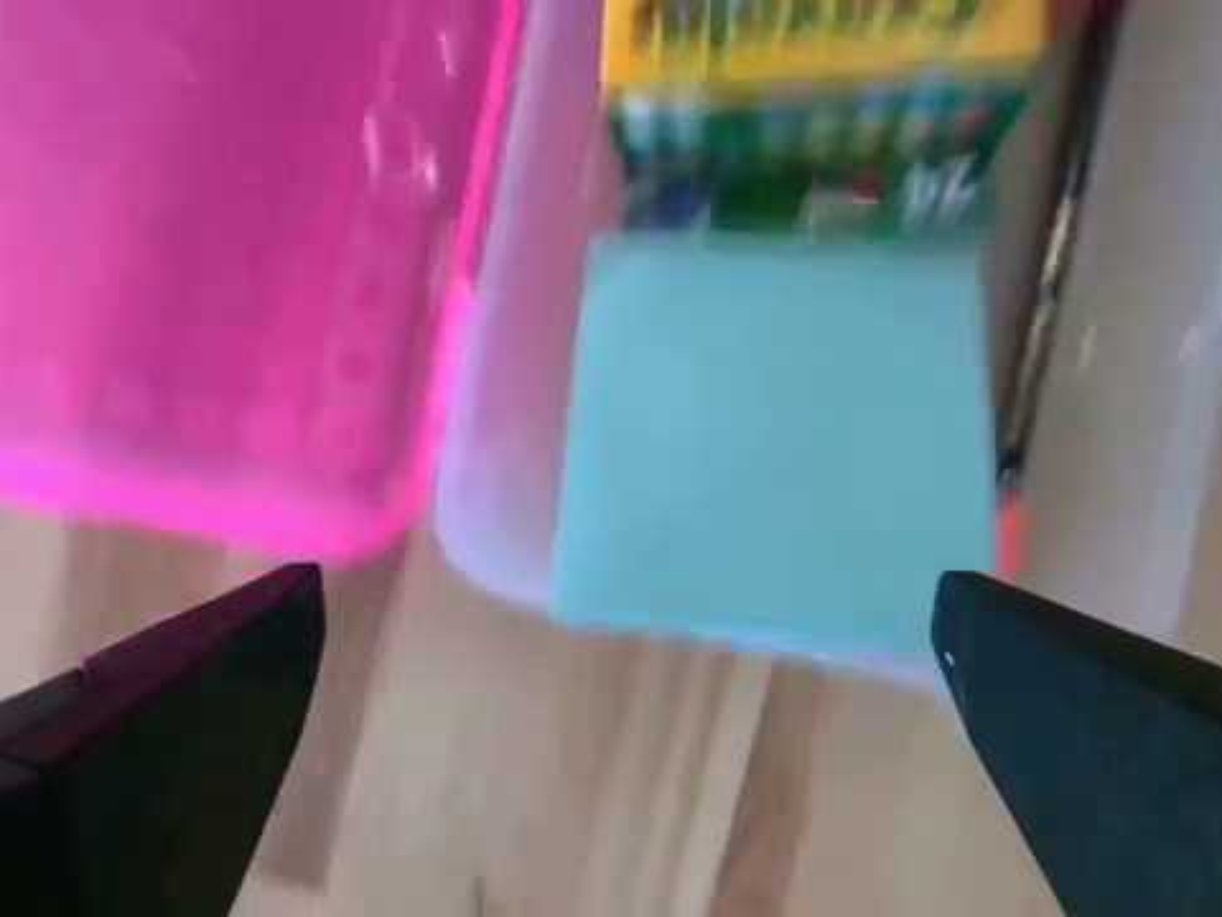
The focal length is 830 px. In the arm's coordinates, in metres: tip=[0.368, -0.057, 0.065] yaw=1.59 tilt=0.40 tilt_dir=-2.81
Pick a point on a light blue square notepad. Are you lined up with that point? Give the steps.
Light blue square notepad: at (780, 497)
Spot straight below the gripper: (659, 583)
Error right in the picture ≈ 0.021 m
Error up in the picture ≈ 0.015 m
Picture right, in the arm's axes = (cos(yaw), sin(yaw)) = (cos(1.59), sin(1.59)) = (-0.019, 1.000)
Picture up, in the arm's axes = (-sin(yaw), cos(yaw)) = (-1.000, -0.019)
Move = error right · picture right + error up · picture up = 0.021 · (-0.019, 1.000) + 0.015 · (-1.000, -0.019) = (-0.015, 0.021) m
Target = tip + move = (0.368, -0.057) + (-0.015, 0.021) = (0.353, -0.036) m
Length of the move = √((-0.015)² + 0.021²) = 0.026 m
Lined up (within 0.02 m)? 0.026 ≥ 0.02, so no
